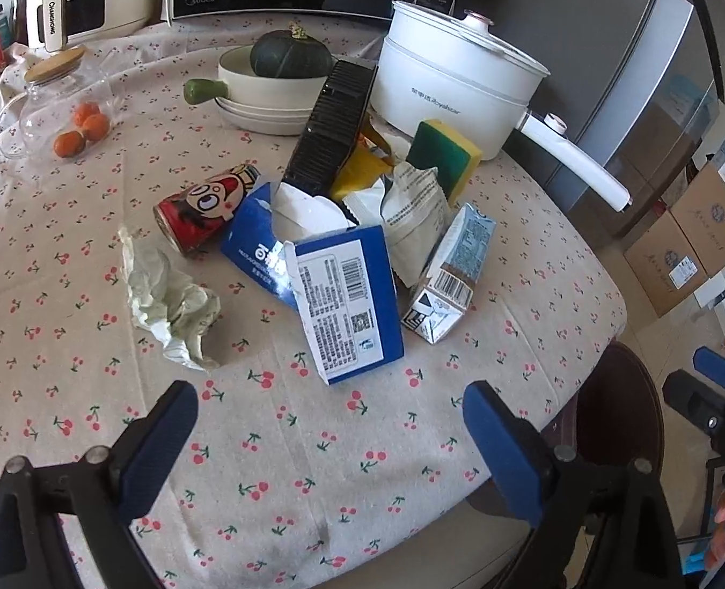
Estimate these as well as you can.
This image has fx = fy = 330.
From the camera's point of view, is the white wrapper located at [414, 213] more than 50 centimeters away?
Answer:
no
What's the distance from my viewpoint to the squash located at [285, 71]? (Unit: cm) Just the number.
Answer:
29.6
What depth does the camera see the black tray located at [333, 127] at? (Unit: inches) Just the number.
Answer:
7.3
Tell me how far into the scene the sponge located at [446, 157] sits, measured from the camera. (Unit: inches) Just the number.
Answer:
10.7
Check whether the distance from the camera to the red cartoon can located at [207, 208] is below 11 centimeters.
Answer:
no
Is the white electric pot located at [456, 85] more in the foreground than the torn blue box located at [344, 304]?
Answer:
no
